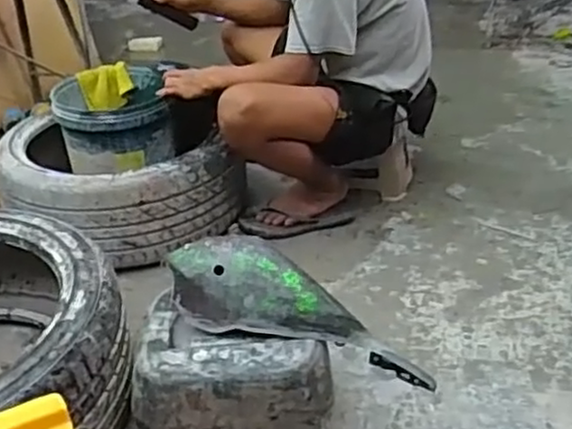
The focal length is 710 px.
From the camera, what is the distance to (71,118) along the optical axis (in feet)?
5.466

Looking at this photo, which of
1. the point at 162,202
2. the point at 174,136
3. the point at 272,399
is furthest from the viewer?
the point at 174,136

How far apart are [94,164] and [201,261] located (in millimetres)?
686

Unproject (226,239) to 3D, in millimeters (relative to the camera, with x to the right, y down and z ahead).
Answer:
(-98, 41, 1161)

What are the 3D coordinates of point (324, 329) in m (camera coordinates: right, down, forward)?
(0.060, 0.176, 1.091)

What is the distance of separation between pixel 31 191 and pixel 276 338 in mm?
748

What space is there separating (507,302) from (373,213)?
0.476 meters

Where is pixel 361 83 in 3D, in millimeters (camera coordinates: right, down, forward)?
(176, -304, 1643)

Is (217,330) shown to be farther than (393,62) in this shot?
No

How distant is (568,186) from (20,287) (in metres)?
1.397

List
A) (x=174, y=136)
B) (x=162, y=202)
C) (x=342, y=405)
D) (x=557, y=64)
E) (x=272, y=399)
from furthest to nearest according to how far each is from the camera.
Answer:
(x=557, y=64)
(x=174, y=136)
(x=162, y=202)
(x=342, y=405)
(x=272, y=399)

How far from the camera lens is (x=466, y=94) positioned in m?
2.434

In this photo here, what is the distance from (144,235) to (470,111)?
4.030ft

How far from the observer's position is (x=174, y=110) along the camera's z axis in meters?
1.717

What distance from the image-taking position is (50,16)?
238.2 cm

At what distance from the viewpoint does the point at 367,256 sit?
163.9 cm

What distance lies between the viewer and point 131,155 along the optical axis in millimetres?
1687

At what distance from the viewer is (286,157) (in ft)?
5.340

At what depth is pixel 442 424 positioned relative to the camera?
1188mm

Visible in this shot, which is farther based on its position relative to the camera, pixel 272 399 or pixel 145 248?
pixel 145 248

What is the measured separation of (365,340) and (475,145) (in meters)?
1.157

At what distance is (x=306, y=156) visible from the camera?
162.6cm

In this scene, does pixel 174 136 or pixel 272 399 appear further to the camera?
pixel 174 136
